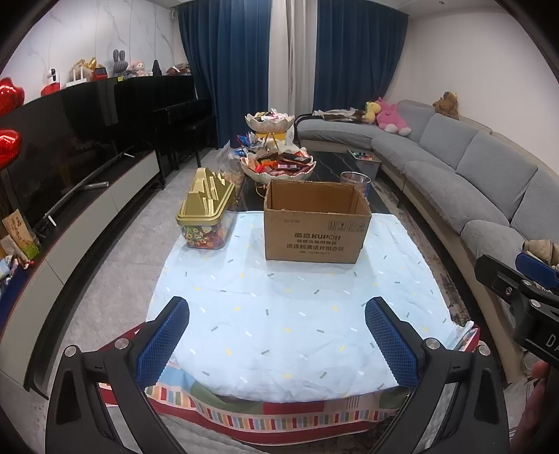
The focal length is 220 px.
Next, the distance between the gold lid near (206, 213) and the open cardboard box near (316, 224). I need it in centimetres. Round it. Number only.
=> 27
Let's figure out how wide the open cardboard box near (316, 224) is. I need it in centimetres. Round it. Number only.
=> 23
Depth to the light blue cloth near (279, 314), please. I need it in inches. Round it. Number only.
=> 16
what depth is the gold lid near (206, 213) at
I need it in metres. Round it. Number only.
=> 0.51
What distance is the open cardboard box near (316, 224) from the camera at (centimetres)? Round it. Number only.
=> 45
